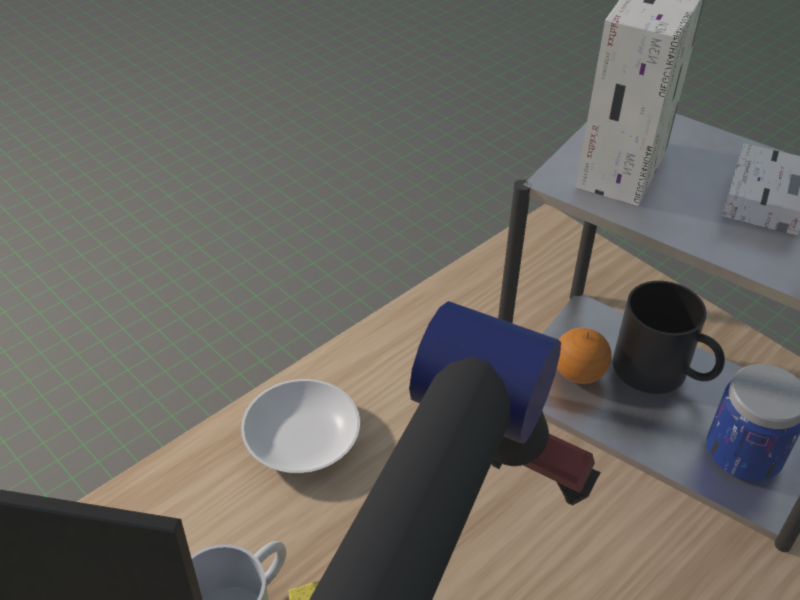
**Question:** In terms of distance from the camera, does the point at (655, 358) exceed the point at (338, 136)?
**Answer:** no

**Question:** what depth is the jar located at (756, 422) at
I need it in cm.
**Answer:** 94.8cm

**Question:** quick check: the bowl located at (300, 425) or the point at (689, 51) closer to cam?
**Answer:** the point at (689, 51)

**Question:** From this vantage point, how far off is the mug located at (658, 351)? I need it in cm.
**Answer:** 104.6cm

